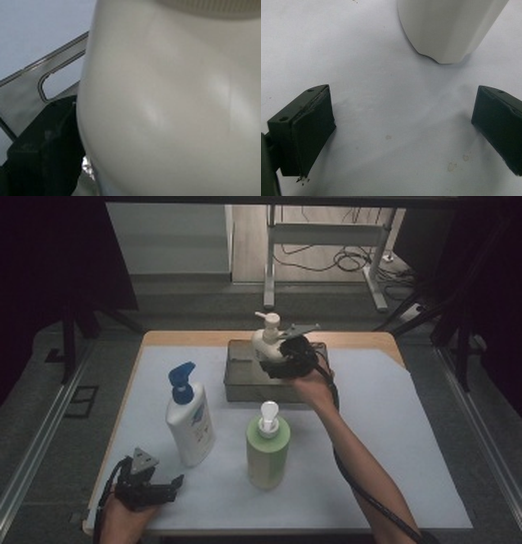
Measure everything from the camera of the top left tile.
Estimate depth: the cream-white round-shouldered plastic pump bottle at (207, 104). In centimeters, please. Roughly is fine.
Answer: Roughly 6 cm.
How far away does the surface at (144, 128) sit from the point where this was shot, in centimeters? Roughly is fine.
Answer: That's 6 cm.
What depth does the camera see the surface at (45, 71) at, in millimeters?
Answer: 199 mm or so.
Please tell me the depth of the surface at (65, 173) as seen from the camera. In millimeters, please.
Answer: It's 81 mm away.
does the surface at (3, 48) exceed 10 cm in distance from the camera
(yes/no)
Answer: yes
